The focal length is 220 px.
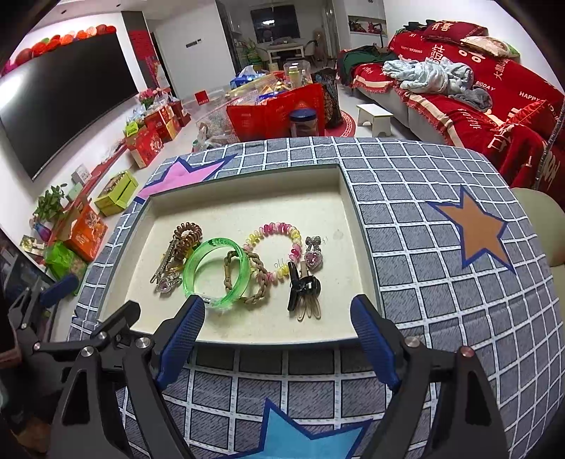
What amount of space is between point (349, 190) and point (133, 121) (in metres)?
2.78

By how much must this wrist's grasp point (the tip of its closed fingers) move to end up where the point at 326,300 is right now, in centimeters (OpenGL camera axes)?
(4.3, -1.7, -5.7)

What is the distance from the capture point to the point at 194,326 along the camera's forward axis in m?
0.10

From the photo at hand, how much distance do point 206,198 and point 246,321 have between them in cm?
18.8

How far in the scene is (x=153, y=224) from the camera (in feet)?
0.99

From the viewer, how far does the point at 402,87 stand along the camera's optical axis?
0.97 m

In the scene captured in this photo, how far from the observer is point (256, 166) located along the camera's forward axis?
0.35 m

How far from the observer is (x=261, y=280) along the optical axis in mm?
195

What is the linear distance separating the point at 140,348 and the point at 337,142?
39.8 centimetres

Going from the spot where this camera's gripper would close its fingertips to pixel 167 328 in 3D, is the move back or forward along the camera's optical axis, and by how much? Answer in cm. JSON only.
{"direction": "back", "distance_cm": 4.9}

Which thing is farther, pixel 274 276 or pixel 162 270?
pixel 162 270

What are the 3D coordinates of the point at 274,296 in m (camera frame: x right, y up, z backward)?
(-0.002, -0.051, -0.198)

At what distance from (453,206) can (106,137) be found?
9.011 feet

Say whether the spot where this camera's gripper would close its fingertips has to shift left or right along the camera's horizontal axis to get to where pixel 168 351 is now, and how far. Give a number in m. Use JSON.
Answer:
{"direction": "left", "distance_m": 0.043}

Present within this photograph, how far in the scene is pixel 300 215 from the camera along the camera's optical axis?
25.6cm

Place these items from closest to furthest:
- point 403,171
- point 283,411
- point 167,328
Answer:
point 167,328 → point 283,411 → point 403,171

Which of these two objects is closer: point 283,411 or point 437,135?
point 283,411

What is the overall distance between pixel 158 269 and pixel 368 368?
24.3 centimetres

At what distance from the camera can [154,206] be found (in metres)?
0.30

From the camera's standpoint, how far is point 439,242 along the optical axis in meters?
0.20

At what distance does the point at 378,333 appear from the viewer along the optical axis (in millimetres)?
78

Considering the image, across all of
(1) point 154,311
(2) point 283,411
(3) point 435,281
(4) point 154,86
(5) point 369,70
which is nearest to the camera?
(2) point 283,411

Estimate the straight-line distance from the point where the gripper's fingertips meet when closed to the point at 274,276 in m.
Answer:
0.07

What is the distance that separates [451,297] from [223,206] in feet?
0.98

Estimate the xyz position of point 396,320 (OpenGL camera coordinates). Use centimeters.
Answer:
(10.6, -7.0, -16.3)

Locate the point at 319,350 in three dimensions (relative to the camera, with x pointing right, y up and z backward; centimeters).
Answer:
(3.5, -9.0, -16.2)
